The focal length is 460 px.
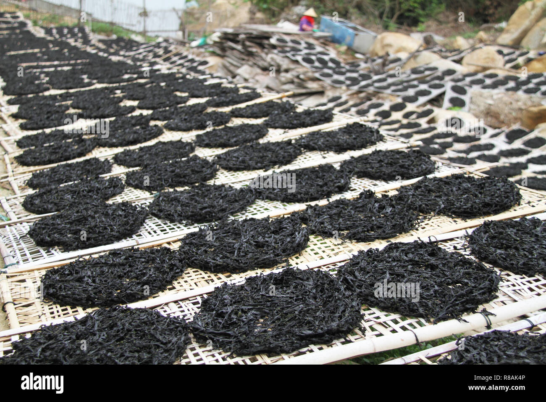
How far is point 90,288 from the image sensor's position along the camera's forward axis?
9.77ft

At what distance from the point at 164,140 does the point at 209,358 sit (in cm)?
437

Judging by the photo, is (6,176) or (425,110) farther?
(425,110)

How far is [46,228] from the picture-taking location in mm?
3797

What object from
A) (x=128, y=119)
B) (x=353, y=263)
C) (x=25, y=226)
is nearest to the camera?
(x=353, y=263)

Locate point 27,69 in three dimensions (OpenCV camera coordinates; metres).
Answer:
(-6.26, -3.34, 11.77)

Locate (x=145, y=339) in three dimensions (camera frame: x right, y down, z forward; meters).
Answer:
(-0.70, 0.76, 2.54)

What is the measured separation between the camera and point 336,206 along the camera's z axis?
413cm

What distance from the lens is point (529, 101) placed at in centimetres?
708

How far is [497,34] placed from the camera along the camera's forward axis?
11898 mm

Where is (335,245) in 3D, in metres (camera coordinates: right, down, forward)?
(0.49, 0.35, 3.61)

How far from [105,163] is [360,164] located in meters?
2.97

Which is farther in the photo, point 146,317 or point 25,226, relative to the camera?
point 25,226

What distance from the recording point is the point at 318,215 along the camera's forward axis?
13.0 feet

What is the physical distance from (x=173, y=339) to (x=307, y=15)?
39.6 ft

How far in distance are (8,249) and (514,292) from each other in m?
3.71

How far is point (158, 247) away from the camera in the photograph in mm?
3670

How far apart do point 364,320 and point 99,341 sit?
1.50 m

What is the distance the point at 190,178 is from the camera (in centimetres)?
487

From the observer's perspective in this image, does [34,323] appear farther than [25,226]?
No

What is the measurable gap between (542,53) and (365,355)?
8.81m

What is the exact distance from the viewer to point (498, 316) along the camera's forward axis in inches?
107

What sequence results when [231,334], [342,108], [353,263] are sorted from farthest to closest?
[342,108] > [353,263] > [231,334]
